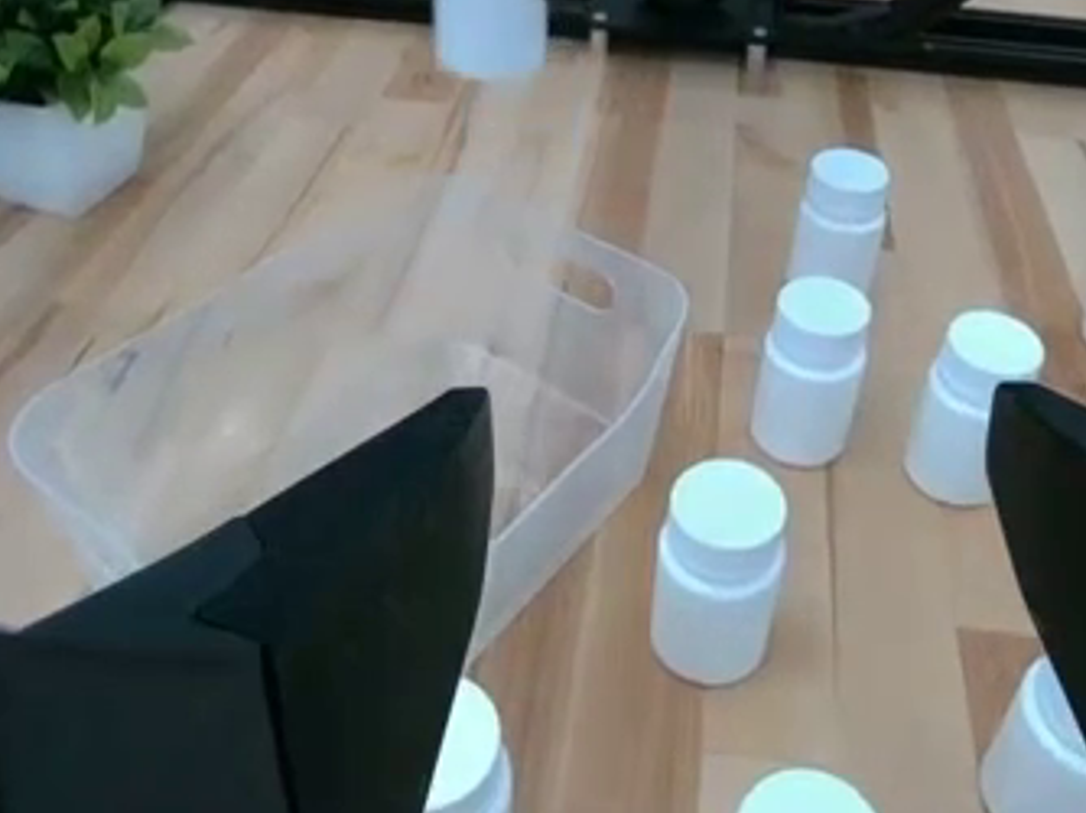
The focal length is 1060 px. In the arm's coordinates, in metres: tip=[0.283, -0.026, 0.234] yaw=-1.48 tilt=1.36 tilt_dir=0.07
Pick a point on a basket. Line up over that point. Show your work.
Basket: at (313, 421)
Where the gripper would land: below the image
Gap right in the image ≈ -0.129 m
Gap up in the image ≈ 0.245 m
Image right, in the arm's axes = (cos(yaw), sin(yaw)) = (cos(-1.48), sin(-1.48)) = (0.091, -0.996)
Image up, in the arm's axes = (-sin(yaw), cos(yaw)) = (0.996, 0.091)
Move = gap right * image right + gap up * image up = -0.129 * (0.091, -0.996) + 0.245 * (0.996, 0.091) = (0.232, 0.151) m
Target = tip + move = (0.283, -0.026) + (0.232, 0.151) = (0.515, 0.125) m
Distance to move = sqrt(0.232^2 + 0.151^2) = 0.277 m
Lined up before the move (within 0.02 m)? 0.277 >= 0.02, so no
